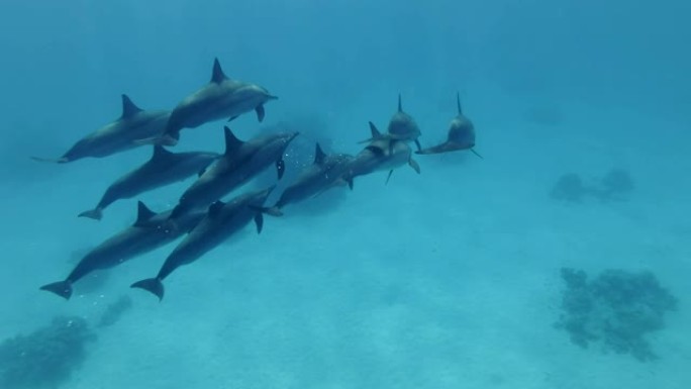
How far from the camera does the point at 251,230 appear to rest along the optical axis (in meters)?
22.7

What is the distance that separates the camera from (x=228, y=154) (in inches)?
209

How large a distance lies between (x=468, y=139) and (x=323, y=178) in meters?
2.46

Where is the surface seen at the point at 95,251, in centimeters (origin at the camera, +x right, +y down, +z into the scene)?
(-301, 68, 586)

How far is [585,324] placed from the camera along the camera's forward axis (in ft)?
55.2

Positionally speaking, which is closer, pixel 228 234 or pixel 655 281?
pixel 228 234

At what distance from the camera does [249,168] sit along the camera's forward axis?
17.3 ft

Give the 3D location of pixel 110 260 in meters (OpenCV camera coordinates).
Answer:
(-2.84, 0.79, 5.88)

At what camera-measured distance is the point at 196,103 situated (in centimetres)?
564

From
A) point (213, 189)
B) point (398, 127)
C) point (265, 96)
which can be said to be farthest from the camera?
point (398, 127)

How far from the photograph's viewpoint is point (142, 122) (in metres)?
6.14

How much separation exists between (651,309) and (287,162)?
1706cm

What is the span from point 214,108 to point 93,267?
2.46 metres

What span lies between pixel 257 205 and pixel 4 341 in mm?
17448

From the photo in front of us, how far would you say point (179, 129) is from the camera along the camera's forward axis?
5.55 m

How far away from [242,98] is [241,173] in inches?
47.7

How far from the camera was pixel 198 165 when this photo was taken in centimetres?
605

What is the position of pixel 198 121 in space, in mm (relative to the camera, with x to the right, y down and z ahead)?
(-1726, -854, 5711)

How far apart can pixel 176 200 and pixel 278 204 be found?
25.2m

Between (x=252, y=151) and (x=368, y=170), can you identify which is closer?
(x=252, y=151)

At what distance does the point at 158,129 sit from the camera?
6141mm

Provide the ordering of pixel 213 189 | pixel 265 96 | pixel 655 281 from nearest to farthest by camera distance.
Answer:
pixel 213 189
pixel 265 96
pixel 655 281

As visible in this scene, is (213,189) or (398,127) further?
(398,127)
